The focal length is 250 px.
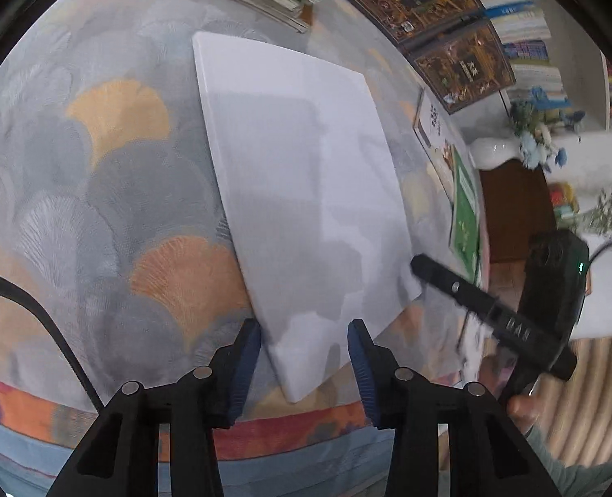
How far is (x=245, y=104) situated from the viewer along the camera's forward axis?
0.430 feet

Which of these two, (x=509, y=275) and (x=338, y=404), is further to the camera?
(x=509, y=275)

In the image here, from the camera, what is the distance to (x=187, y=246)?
0.343 ft

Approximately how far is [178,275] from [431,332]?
26.4cm

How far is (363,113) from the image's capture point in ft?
0.694

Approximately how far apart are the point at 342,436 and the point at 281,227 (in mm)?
162

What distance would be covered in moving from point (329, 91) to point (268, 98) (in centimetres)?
7.0

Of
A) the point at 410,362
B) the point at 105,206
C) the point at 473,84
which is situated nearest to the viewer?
the point at 105,206

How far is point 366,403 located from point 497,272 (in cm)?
84.0

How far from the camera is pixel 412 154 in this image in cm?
27.0

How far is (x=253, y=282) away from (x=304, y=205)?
5.7 centimetres

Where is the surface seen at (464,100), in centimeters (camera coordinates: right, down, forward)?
(38.6, -36.9, 44.4)

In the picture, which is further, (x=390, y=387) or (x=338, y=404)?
(x=338, y=404)

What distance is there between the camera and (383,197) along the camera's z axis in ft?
0.688

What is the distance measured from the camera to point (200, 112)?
113mm

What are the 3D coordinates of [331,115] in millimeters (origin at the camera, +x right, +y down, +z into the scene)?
(21, -107, 180)

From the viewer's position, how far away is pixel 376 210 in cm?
20.0

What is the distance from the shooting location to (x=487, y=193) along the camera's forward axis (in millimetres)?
645

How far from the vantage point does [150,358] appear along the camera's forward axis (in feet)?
0.282

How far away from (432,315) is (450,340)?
0.088 m

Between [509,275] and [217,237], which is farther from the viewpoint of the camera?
[509,275]

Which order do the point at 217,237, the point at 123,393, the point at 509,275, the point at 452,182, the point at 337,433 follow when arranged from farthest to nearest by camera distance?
1. the point at 509,275
2. the point at 452,182
3. the point at 337,433
4. the point at 217,237
5. the point at 123,393

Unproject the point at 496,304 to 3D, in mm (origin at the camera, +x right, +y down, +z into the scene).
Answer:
(121, 34, 122)
